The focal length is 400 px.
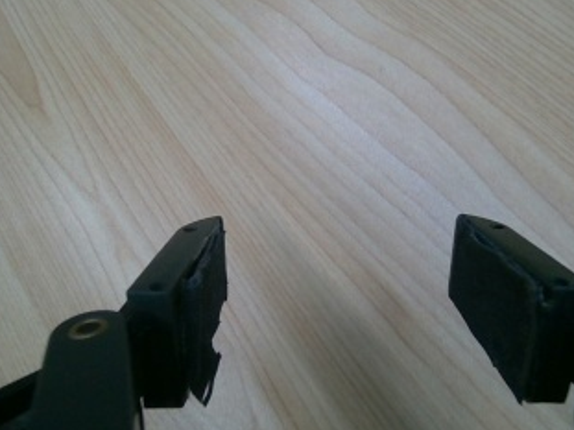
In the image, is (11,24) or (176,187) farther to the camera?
(11,24)

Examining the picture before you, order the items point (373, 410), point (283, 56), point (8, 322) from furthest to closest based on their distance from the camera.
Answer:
1. point (283, 56)
2. point (8, 322)
3. point (373, 410)

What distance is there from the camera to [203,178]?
152 millimetres

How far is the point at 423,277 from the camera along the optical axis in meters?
0.132

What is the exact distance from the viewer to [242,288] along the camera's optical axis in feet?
0.450

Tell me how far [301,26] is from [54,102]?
0.108m

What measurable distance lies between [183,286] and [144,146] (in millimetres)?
104

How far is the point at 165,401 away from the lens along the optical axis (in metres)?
0.070

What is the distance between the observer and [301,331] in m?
0.131

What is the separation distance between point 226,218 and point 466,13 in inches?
5.14

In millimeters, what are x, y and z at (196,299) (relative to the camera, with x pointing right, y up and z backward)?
(-16, -15, -72)

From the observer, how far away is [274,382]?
127mm

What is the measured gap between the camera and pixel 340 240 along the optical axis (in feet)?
0.457

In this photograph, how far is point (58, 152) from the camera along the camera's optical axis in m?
0.163

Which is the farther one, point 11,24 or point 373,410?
point 11,24

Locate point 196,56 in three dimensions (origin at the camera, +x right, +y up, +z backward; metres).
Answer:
(-0.038, 0.067, -0.171)

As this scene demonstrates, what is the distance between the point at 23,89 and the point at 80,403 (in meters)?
0.169

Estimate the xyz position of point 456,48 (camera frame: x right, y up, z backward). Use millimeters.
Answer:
(69, 67, -159)

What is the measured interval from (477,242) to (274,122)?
0.095 metres

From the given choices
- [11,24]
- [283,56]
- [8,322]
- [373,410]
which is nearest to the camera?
[373,410]

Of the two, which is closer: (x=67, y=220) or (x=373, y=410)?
(x=373, y=410)

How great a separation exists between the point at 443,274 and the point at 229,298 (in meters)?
0.072

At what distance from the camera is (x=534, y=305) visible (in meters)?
0.067
